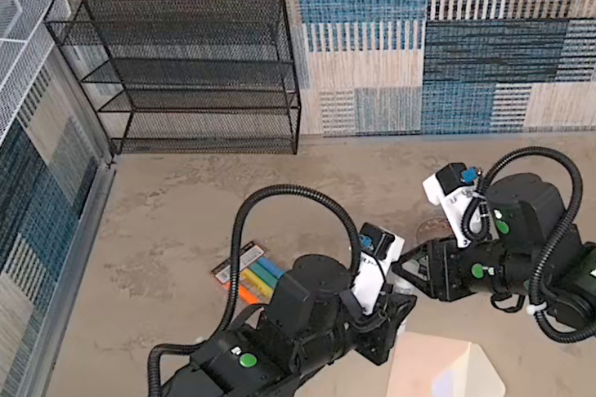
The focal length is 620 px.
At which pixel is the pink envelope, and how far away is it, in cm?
(441, 391), 91.0 cm
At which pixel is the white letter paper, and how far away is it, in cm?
(449, 386), 91.5 cm
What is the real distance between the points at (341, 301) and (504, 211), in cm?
17.5
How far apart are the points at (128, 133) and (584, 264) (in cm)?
87.5
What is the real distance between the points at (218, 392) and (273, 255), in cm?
53.3
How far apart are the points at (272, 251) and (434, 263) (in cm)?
45.7
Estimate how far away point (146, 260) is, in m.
1.057
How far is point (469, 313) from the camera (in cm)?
98.6
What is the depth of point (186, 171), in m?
1.186
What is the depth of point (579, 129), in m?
1.262
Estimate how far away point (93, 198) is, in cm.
120.6
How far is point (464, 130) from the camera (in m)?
1.259
